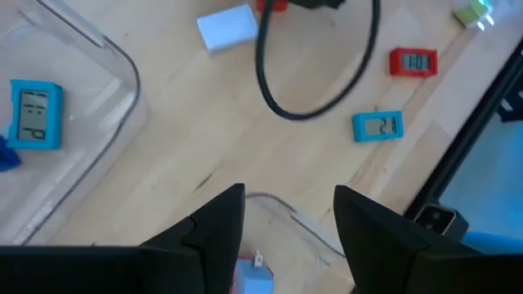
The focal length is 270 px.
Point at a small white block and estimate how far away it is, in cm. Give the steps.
Location: (227, 28)
Endpoints: (202, 36), (254, 19)
Span in the image = sqrt((254 - 202)^2 + (36 - 19)^2) = 55 px
Real span ≈ 6.1 cm
Distance from the camera = focal length * real span / span in the image = 270 * 6.1 / 55 = 29.9 cm
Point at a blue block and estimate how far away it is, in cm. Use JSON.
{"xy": [253, 278], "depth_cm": 23.2}
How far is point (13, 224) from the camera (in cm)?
24.8
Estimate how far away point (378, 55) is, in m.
0.35
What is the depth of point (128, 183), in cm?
27.3
